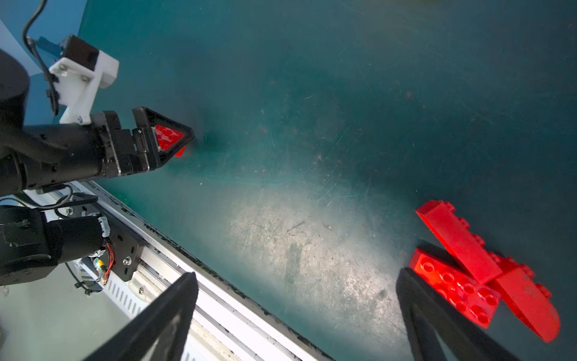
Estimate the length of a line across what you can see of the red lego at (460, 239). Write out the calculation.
Real size ~ 2.3 cm
Edges: (448, 251), (469, 232)
Size in pixels = sqrt((469 - 448)**2 + (251 - 232)**2) = 28 px
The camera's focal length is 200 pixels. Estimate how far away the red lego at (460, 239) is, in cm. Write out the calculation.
Distance from the camera = focal length * real size / size in pixels = 200 * 2.3 / 28 = 16.4 cm
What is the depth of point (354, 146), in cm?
23.5
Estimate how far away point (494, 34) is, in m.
0.200
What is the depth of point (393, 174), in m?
0.221
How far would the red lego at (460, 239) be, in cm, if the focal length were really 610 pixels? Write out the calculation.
Distance from the camera = focal length * real size / size in pixels = 610 * 2.3 / 28 = 50.1 cm
